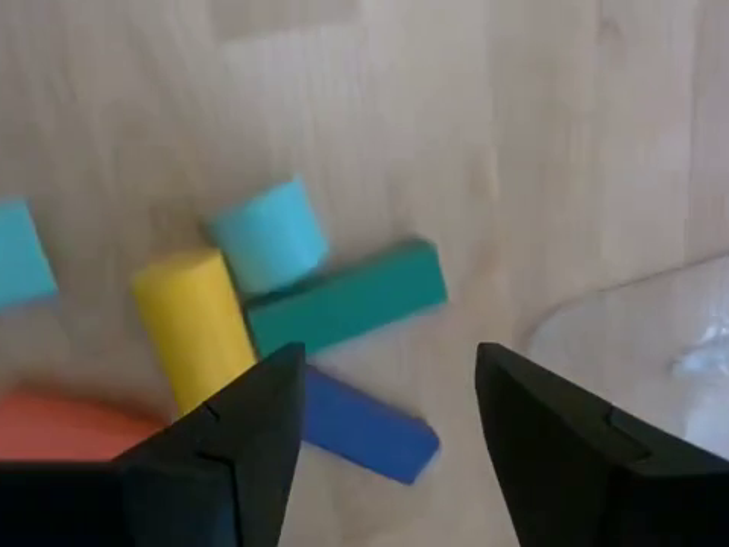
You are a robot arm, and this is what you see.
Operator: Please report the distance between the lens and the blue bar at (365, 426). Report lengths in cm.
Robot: 19.8 cm
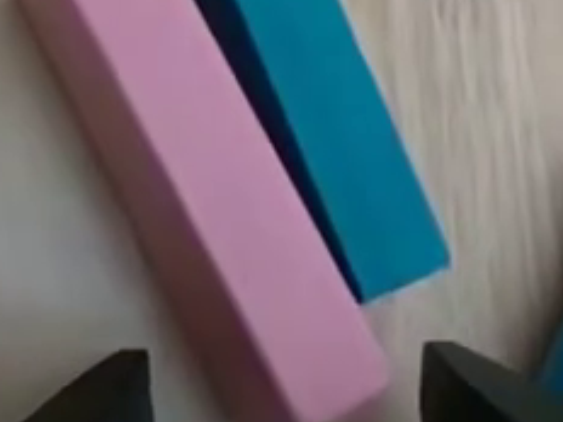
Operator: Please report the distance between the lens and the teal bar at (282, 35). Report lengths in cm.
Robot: 9.8 cm
